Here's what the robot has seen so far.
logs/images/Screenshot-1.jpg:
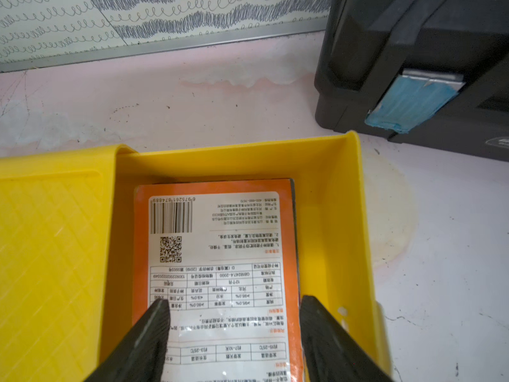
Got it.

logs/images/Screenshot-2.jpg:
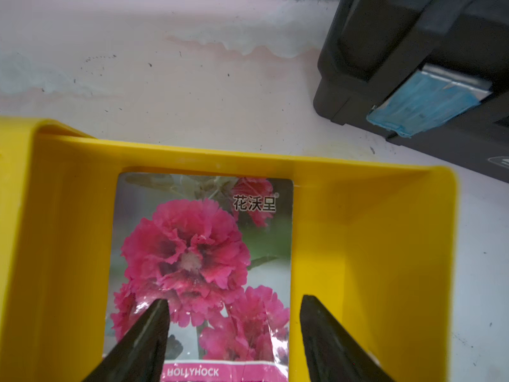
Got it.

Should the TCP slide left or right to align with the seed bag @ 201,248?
left

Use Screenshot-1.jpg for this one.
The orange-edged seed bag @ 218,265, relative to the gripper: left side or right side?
left

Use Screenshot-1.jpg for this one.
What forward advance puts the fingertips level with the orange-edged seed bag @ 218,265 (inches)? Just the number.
1.8

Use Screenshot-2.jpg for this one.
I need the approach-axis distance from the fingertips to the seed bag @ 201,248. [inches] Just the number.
1.5

